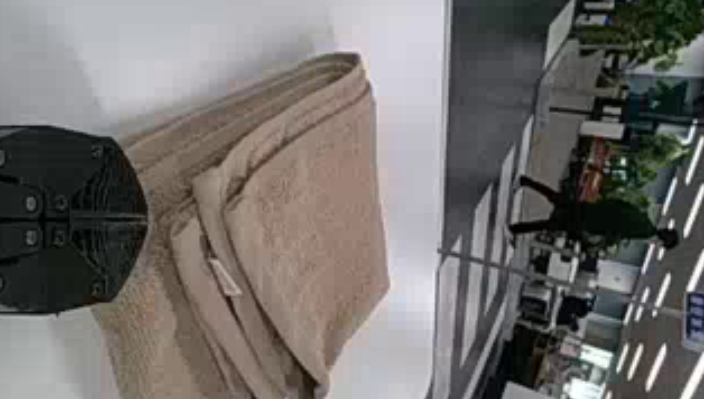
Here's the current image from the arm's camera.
the point at 218,189 camera depth: 212 mm.
the point at 530,70 camera depth: 5696 mm.
the point at 492,348 camera depth: 7443 mm.
the point at 447,249 camera depth: 4083 mm.
the point at 308,366 camera depth: 292 mm.
the point at 375,171 camera depth: 344 mm.
distance between the point at 308,366 and the point at 492,348: 7765 mm.
